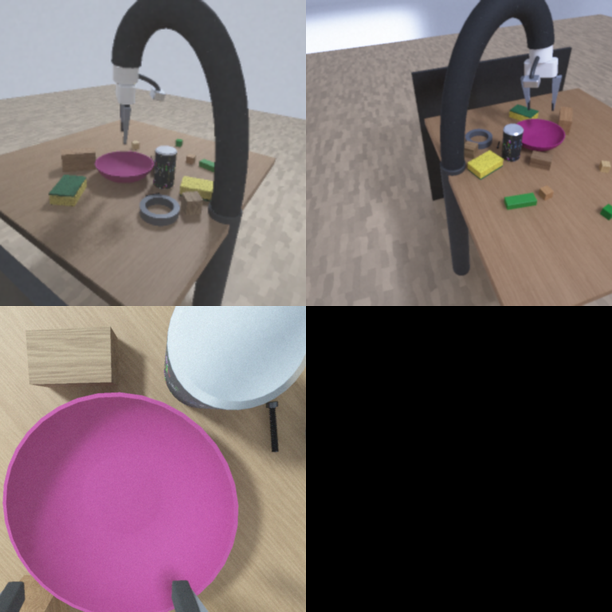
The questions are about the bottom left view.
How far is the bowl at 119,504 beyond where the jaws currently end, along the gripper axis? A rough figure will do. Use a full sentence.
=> Along the gripper's pointing direction, the bowl at 119,504 lies ahead of the fingertips by 135 mm.
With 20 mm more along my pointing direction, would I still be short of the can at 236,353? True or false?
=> false
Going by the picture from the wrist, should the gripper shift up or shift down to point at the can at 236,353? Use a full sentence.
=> In this camera frame, the fingers aim at the can at 236,353 once they move up.
